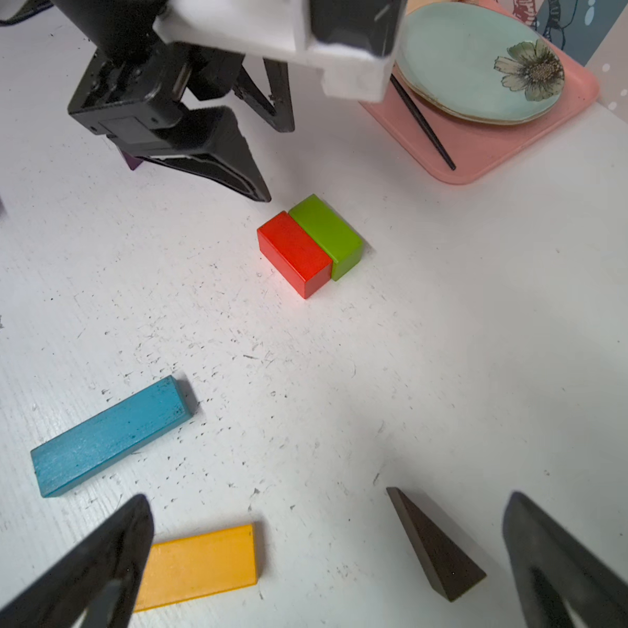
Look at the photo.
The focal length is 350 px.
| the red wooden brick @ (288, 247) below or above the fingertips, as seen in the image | above |
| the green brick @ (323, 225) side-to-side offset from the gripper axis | 0.007 meters to the left |
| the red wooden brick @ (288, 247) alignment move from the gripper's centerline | 0.034 meters to the left, 0.007 meters up |
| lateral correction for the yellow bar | 0.075 meters to the left |
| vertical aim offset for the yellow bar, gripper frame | 0.124 meters down |
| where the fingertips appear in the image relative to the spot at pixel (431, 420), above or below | below |
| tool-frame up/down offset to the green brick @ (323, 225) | 0.018 meters up |
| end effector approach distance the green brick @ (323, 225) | 0.220 meters |
